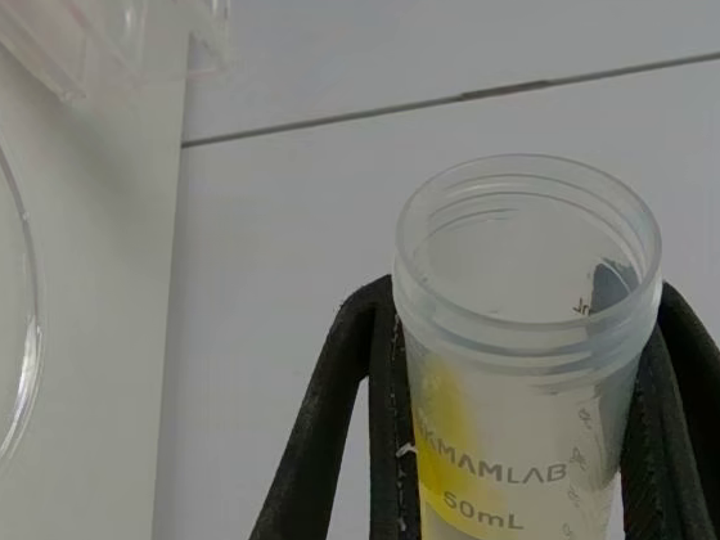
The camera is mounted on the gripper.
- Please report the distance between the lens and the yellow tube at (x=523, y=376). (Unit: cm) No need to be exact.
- About 10 centimeters from the camera.
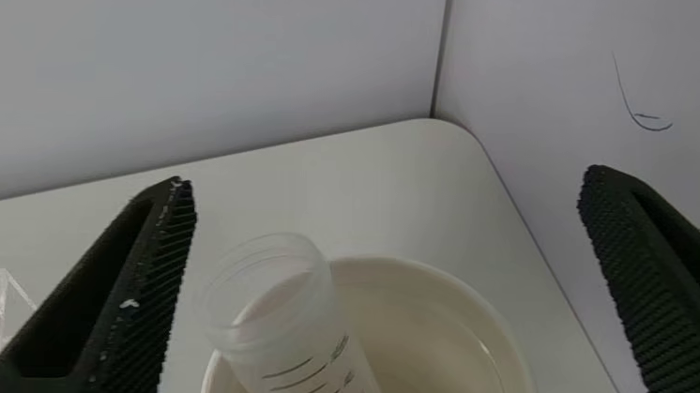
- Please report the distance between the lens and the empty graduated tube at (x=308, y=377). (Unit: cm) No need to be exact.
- About 14 centimeters from the camera.
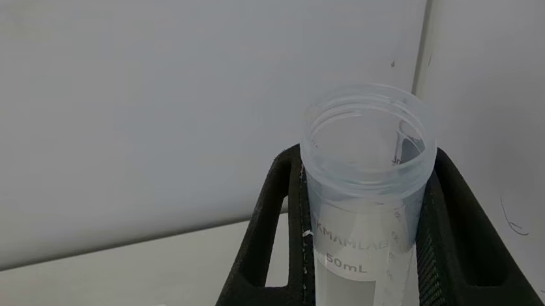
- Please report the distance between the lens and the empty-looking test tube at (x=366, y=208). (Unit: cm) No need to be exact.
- About 13 centimeters from the camera.
